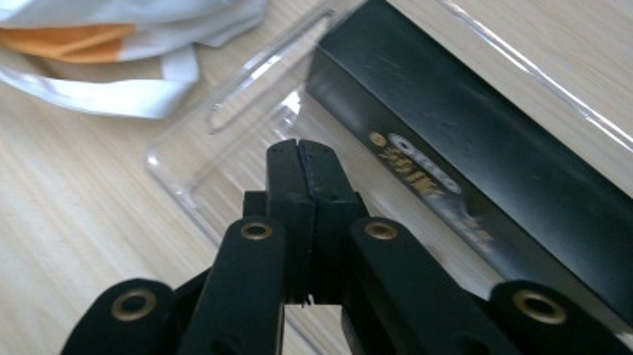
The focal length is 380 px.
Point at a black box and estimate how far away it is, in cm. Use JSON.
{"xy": [540, 212], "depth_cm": 16.5}
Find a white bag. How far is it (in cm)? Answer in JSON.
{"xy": [97, 0], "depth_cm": 19.2}
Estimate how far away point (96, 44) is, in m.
0.218
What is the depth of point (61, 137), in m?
0.233
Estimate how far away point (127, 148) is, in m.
0.232
